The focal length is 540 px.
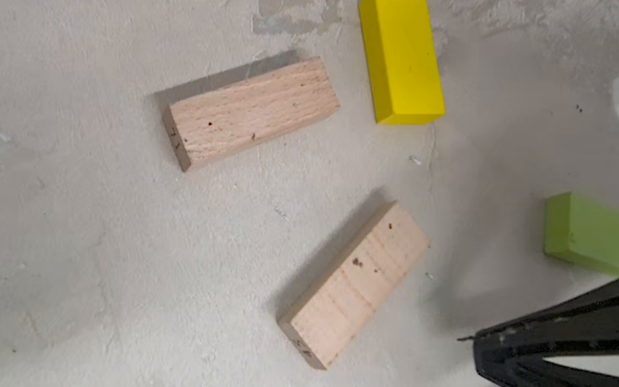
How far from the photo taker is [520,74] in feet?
1.057

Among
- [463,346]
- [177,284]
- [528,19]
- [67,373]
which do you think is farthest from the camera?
[528,19]

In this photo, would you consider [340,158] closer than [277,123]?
No

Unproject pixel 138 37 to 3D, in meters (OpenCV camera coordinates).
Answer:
(-0.075, -0.062, 0.225)

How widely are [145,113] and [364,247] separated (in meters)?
0.108

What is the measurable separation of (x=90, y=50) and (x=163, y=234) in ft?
0.253

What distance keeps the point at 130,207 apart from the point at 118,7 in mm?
81

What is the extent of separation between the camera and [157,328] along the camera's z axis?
205 millimetres

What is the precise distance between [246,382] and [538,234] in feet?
0.585

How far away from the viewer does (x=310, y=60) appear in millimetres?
245

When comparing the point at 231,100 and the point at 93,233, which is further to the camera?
the point at 231,100

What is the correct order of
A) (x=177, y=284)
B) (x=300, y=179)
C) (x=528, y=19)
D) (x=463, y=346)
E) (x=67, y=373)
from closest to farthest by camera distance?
1. (x=67, y=373)
2. (x=177, y=284)
3. (x=300, y=179)
4. (x=463, y=346)
5. (x=528, y=19)

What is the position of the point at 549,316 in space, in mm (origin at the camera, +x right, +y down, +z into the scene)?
(91, 45, 222)

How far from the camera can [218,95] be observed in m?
0.221

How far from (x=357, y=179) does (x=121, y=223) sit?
0.112 m

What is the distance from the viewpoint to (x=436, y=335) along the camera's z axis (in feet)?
0.860

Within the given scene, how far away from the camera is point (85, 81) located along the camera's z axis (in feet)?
0.694

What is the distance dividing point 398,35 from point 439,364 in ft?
0.485

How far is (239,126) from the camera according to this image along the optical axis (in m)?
0.222

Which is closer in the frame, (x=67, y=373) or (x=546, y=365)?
(x=67, y=373)

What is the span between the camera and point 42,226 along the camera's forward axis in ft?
0.633

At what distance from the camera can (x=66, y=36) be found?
0.212 metres

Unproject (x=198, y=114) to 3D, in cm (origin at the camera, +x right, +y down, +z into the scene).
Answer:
(-4.7, -3.0, 21.5)
